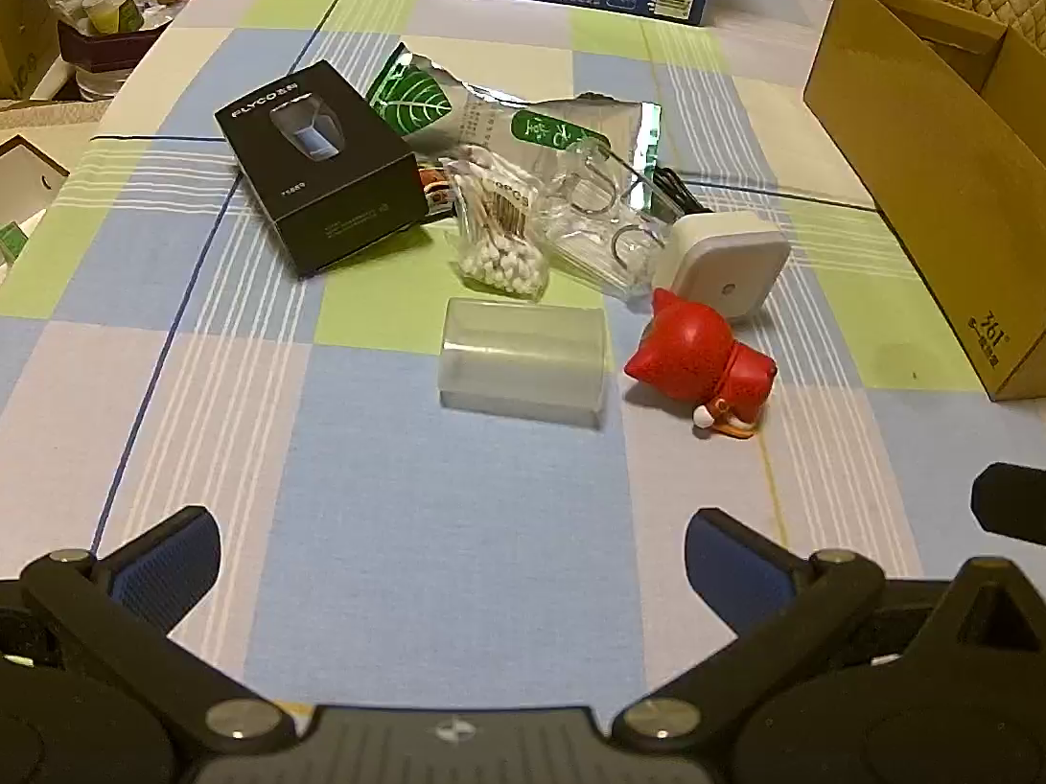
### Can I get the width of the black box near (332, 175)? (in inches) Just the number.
3.1

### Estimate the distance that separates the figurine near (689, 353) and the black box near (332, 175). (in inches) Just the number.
7.6

